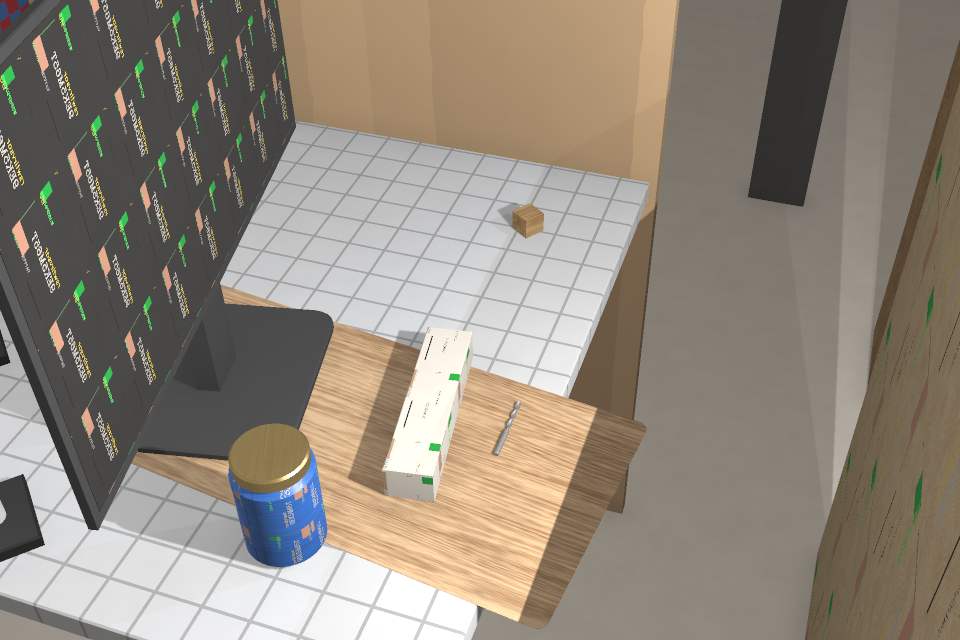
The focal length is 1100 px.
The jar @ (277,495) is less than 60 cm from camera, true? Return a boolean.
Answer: False
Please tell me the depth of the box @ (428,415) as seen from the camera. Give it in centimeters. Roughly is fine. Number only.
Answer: 105
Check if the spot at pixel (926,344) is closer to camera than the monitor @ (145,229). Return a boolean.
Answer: False
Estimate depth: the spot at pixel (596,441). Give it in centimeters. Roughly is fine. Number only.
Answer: 107
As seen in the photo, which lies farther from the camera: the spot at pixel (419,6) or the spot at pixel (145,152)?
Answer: spot at pixel (419,6)
